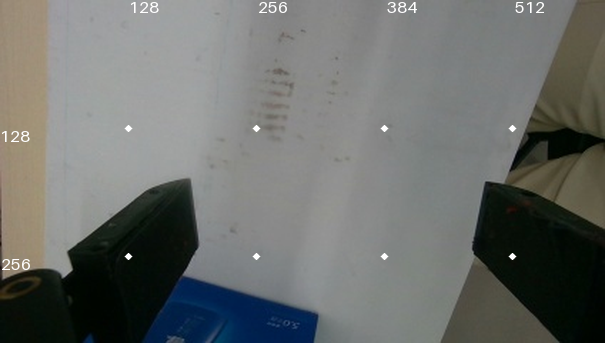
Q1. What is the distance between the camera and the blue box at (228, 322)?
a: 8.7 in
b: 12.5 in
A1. b

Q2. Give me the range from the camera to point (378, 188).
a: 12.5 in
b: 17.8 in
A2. a

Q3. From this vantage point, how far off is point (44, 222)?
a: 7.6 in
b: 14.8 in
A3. b

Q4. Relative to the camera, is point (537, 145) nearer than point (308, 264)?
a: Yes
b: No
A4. b

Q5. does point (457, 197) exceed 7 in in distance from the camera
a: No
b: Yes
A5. b

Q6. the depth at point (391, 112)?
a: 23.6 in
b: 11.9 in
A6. b

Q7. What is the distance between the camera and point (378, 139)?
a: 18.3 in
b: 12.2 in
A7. b

